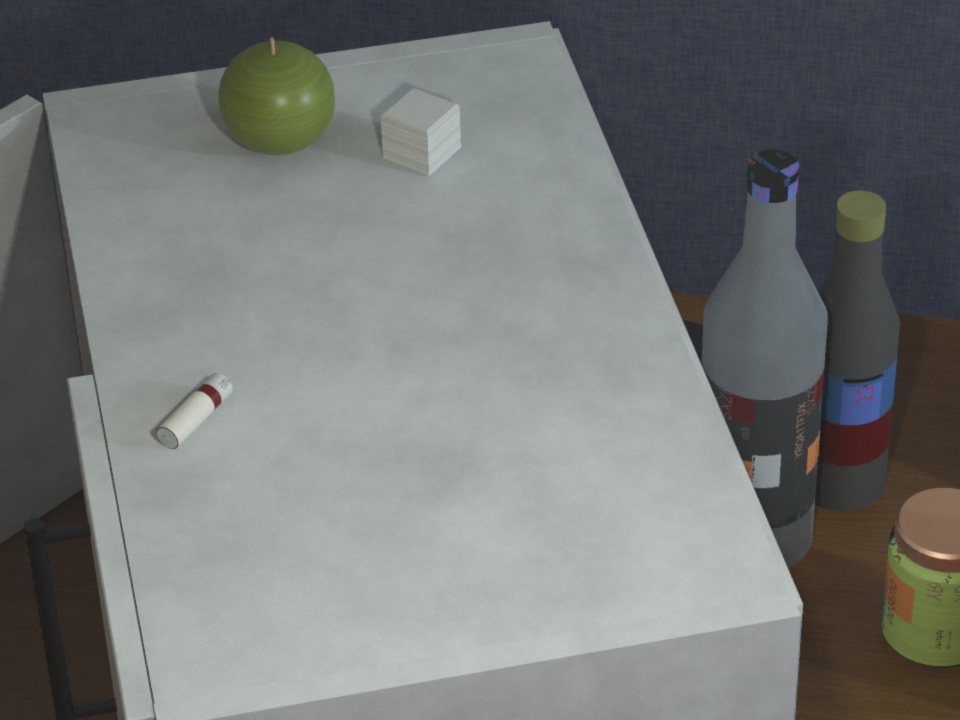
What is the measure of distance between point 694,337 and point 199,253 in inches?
20.16

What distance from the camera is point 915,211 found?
7.995ft

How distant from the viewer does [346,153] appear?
1.733 m

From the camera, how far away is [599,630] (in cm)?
143.2

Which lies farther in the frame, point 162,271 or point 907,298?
point 907,298

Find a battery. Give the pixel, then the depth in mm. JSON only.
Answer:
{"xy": [194, 410], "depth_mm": 1543}

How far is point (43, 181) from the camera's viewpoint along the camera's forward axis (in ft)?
5.943

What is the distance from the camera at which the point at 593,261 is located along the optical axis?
1651mm

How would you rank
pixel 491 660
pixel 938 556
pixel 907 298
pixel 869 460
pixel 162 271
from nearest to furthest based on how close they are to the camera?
pixel 491 660 → pixel 162 271 → pixel 938 556 → pixel 869 460 → pixel 907 298

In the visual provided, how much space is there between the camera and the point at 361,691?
140.5 centimetres

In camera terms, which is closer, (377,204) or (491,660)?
(491,660)

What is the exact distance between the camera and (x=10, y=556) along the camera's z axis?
193.0cm

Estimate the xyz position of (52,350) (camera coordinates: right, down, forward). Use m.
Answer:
(-0.274, -0.006, 1.888)

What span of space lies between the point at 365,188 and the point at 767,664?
41.1cm

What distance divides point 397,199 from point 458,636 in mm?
352

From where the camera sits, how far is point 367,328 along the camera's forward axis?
1611 mm

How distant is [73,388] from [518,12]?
889mm

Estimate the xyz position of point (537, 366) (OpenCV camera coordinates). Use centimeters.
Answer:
(3.1, 0.3, 158.3)
